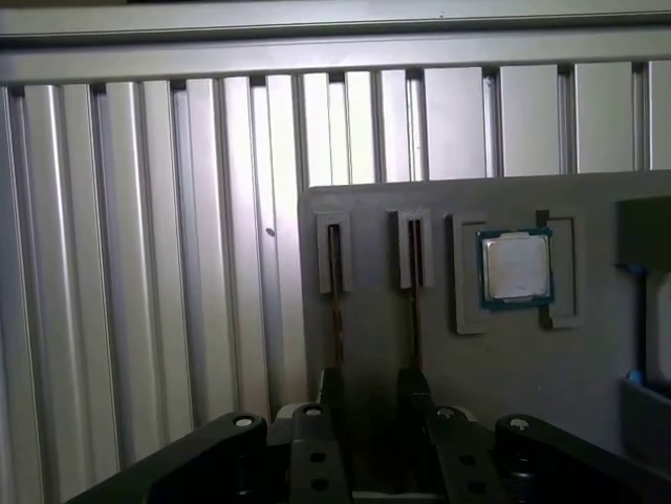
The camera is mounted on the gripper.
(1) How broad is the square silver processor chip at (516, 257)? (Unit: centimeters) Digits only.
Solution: 3.3
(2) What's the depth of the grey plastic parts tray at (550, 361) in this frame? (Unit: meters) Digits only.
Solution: 0.211
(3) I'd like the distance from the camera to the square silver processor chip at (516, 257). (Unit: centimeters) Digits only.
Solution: 19.7
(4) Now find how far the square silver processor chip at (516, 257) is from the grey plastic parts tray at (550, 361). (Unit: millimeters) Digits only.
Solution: 61
